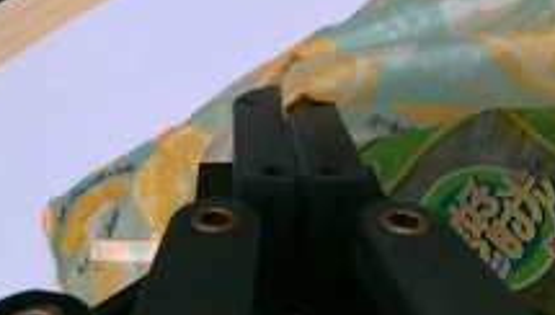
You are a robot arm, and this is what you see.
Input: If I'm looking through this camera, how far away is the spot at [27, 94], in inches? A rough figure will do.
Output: 14 inches, roughly.
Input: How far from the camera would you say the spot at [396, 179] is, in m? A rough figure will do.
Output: Maybe 0.24 meters.
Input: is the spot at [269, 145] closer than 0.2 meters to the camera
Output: yes
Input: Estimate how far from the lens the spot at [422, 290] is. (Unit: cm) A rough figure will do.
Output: 6 centimeters, roughly.
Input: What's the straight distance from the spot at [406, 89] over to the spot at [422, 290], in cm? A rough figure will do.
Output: Roughly 6 centimeters.
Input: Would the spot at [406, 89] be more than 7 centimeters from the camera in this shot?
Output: yes
